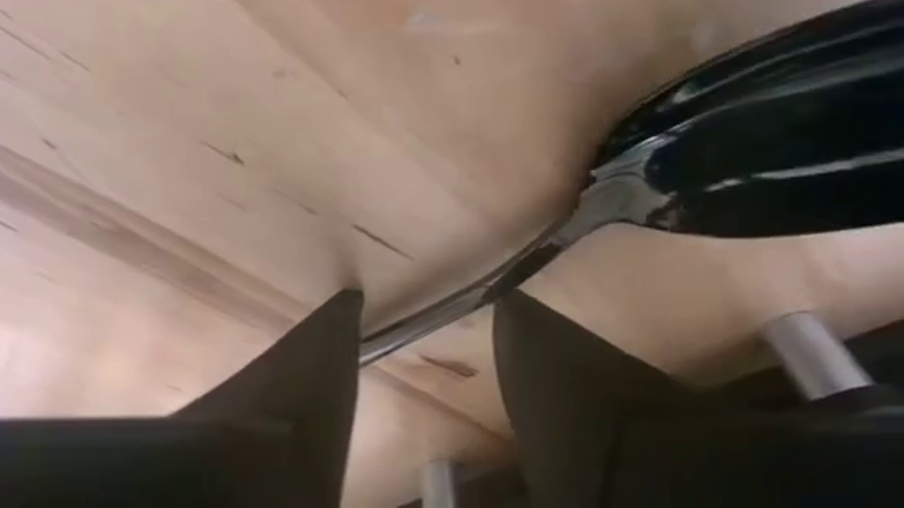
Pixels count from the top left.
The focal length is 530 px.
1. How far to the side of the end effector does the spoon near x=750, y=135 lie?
Probably 4.3 cm to the right.
